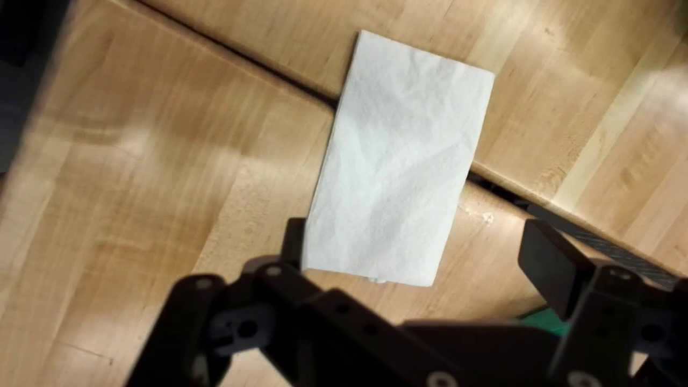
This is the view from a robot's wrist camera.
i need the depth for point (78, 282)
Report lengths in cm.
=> 21.5cm.
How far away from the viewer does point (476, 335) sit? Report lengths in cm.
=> 9.3cm.
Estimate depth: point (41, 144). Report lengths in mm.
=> 188mm.
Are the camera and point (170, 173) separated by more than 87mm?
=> Yes.
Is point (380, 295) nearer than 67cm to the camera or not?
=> Yes.
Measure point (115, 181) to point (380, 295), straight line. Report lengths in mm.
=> 185mm.
